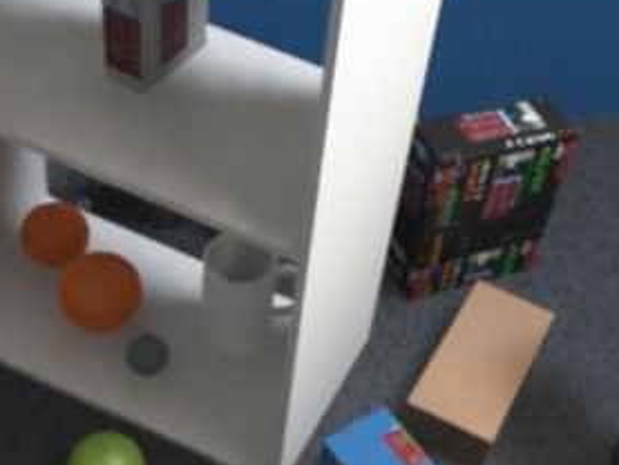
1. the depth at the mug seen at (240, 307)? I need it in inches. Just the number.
39.3
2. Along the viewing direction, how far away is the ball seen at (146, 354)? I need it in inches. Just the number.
39.1
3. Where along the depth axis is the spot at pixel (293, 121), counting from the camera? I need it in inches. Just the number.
33.0
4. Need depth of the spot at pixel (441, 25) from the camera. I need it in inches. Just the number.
61.6
